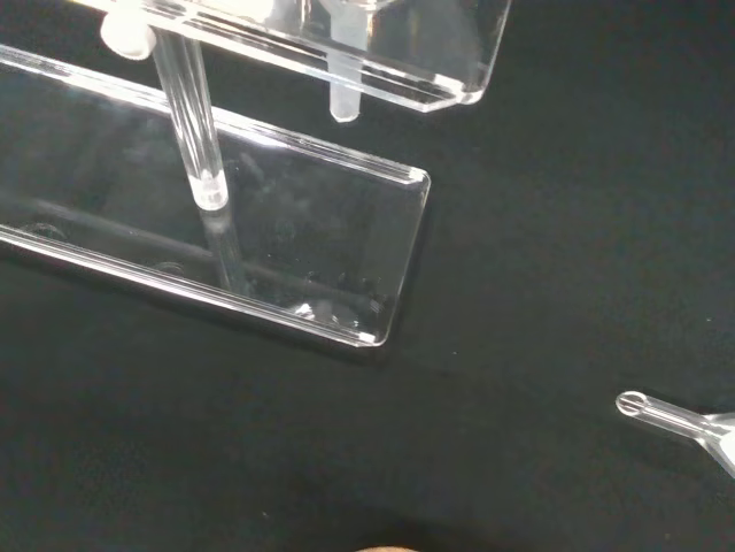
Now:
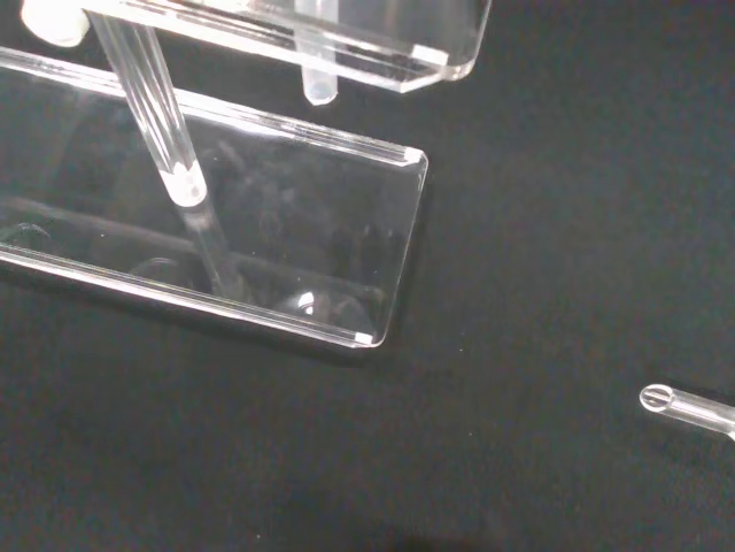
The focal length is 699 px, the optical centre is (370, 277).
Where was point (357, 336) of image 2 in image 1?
[361, 335]
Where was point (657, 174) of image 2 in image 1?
[639, 201]
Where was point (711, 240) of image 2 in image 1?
[686, 264]
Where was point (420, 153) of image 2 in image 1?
[424, 173]
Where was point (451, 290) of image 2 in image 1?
[448, 298]
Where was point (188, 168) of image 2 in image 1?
[214, 175]
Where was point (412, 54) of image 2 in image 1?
[435, 81]
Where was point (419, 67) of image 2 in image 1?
[440, 92]
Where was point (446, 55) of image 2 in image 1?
[461, 83]
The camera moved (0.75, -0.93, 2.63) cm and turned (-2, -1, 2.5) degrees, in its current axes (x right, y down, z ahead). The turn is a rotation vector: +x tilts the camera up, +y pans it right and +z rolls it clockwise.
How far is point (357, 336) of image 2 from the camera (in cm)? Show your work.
In image 1: (361, 335)
Lens distortion: small
Corrected for the turn = (361, 335) rotated by (2, 1, -2.5) degrees = (375, 311)
Disparity in y = 311 − 336 = -25 px
Pixels from centre = 311 − 277 = 34 px
Depth = (focal length × move down − pixels from centre × move ahead) ÷ disparity = (699 × (-0.93) − 34 × 2.63) ÷ (-25) = (-650.07 − 89.42) ÷ (-25) = -739.49 ÷ (-25) = 29.6 cm
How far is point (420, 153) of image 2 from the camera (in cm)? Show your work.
In image 1: (424, 173)
Lens distortion: small
Corrected for the turn = (424, 173) rotated by (2, 1, -2.5) degrees = (431, 145)
Disparity in x = 431 − 420 = 11 px
Pixels from centre = 431 − 370 = 61 px
Depth = (focal length × move right − pixels from centre × move ahead) ÷ disparity = (699 × 0.75 − 61 × 2.63) ÷ 11 = (524.25 − 160.43) ÷ 11 = 363.82 ÷ 11 = 33.1 cm
